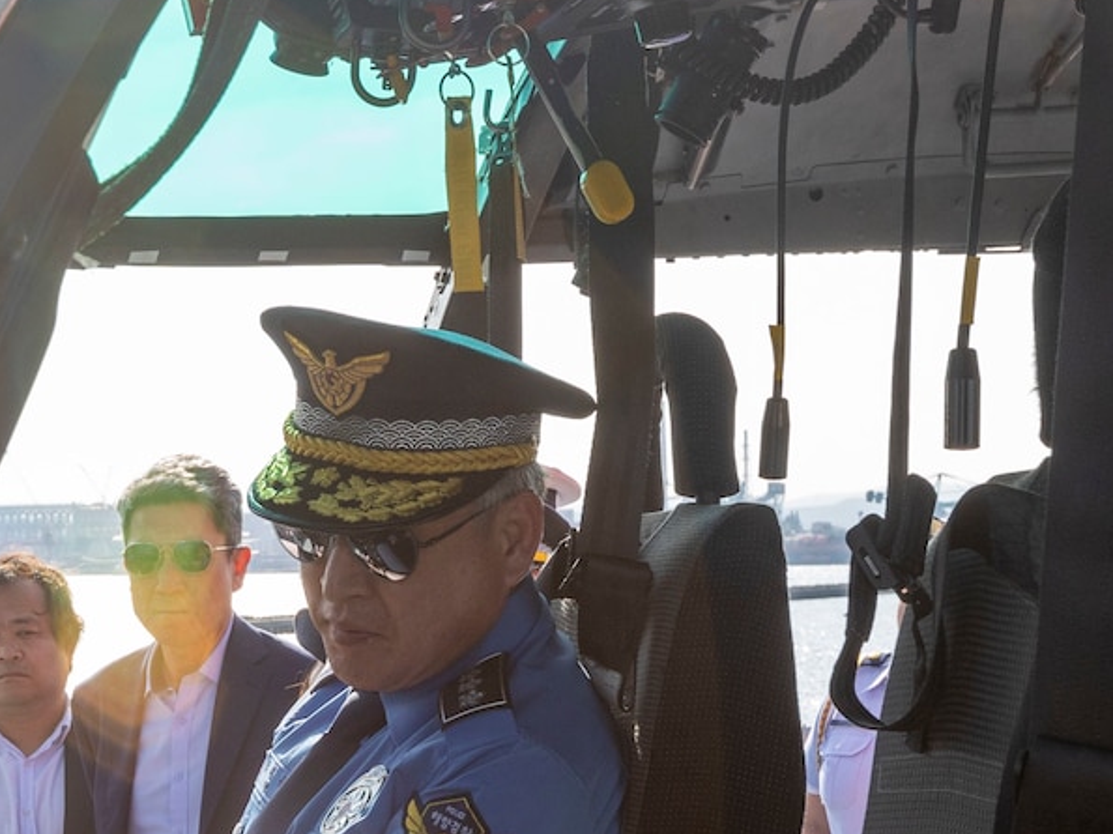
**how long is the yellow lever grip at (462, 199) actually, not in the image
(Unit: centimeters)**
Approximately 15.0 cm

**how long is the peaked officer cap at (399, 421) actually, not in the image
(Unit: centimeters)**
Approximately 27.1 cm

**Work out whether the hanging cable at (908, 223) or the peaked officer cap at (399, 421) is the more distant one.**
The peaked officer cap

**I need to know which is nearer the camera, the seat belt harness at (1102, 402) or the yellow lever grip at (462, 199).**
The seat belt harness

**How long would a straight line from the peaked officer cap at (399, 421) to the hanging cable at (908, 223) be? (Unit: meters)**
Approximately 0.481 m

